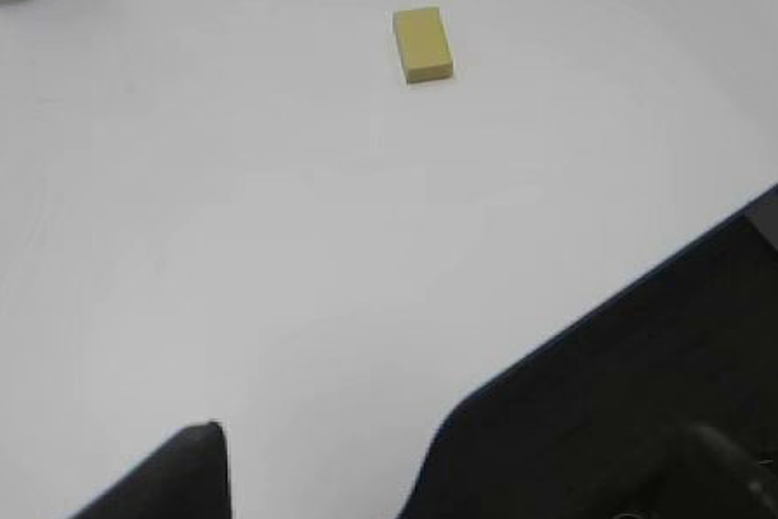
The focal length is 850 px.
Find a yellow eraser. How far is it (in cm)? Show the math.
Location: (419, 32)
Edge pixels: (415, 9), (431, 79)
Size in pixels = sqrt((431 - 415)^2 + (79 - 9)^2) = 72 px
Physical size: about 3.3 cm
Depth = focal length * physical size / size in pixels = 850 * 3.3 / 72 = 39.0 cm
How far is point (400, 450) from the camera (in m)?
0.316
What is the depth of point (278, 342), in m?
0.331
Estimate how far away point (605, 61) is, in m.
0.390
